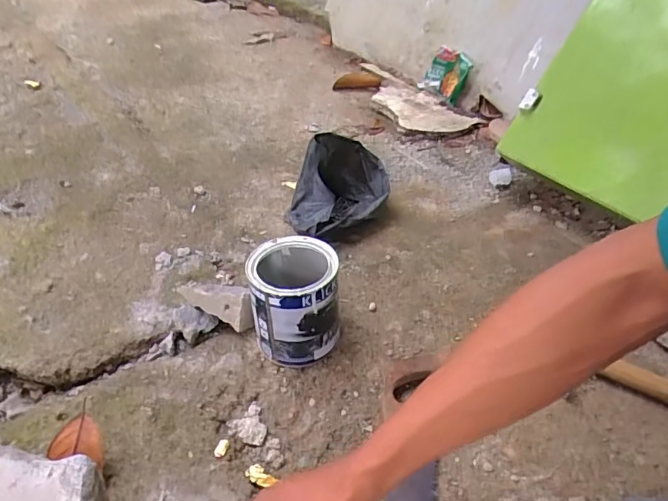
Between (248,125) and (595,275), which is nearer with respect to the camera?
(595,275)

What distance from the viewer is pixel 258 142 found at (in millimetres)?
1086

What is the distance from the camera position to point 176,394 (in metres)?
0.60

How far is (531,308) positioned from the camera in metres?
0.34

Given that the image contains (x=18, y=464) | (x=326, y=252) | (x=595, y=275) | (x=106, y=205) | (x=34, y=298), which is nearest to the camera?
(x=595, y=275)

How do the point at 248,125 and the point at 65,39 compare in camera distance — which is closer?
the point at 248,125

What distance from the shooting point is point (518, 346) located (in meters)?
0.34

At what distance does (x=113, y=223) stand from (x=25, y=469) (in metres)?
0.55

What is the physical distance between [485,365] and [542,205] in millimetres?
671

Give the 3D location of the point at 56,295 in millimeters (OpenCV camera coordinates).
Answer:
(-405, 66, 733)

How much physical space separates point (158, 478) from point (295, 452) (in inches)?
5.71

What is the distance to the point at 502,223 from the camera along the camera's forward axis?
88.7 centimetres

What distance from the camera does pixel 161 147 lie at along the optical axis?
3.425ft

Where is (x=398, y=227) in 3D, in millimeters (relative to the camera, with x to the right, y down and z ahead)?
(113, -40, 867)

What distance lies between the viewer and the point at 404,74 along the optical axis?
54.75 inches

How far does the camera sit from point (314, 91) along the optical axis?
1280 millimetres

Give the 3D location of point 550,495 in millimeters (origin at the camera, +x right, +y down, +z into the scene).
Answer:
(227, 256, 518)

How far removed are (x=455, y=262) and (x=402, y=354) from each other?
0.715 ft

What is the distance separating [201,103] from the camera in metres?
1.20

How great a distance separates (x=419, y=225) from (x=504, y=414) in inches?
21.74

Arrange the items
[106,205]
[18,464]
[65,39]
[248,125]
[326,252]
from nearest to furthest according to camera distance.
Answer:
[18,464] → [326,252] → [106,205] → [248,125] → [65,39]

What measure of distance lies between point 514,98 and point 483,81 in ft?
0.28

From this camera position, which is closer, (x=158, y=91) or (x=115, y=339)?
(x=115, y=339)
